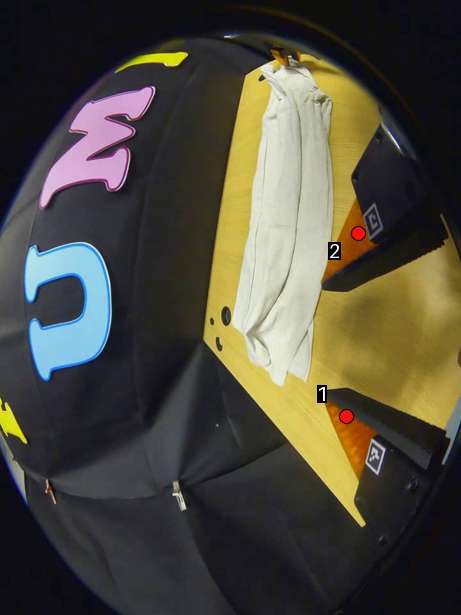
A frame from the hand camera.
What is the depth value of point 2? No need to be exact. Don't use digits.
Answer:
Four inches
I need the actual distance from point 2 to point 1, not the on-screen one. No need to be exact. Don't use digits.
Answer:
Four inches
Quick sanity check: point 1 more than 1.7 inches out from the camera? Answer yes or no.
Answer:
Yes
